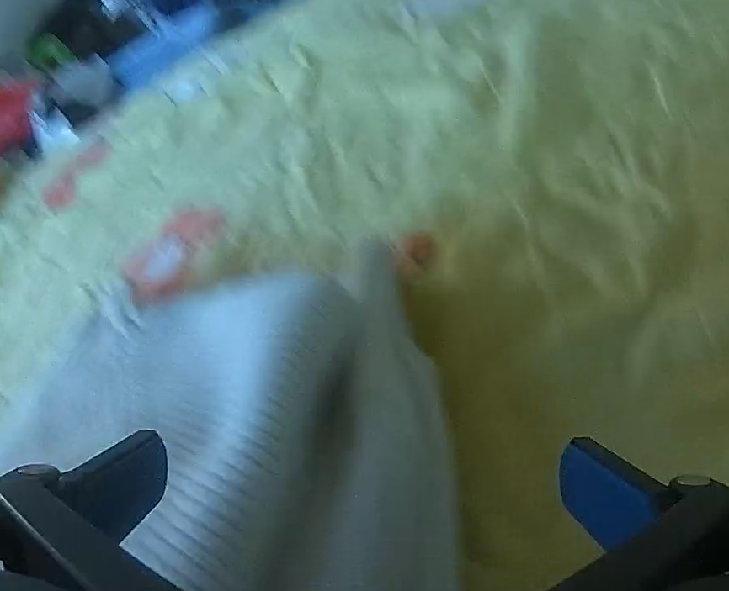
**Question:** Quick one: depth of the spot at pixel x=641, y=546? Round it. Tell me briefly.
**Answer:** Around 3 inches.

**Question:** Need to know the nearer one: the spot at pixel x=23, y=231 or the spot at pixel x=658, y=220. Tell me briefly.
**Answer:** I'd say the spot at pixel x=658, y=220.

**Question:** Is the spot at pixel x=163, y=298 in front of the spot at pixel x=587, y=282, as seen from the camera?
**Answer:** no

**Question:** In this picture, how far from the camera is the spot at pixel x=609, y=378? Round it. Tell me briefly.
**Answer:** 7 inches or so.

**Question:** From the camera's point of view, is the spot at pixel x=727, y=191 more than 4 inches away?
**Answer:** yes

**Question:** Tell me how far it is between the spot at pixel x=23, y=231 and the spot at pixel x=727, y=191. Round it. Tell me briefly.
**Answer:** Roughly 26 inches in a straight line.

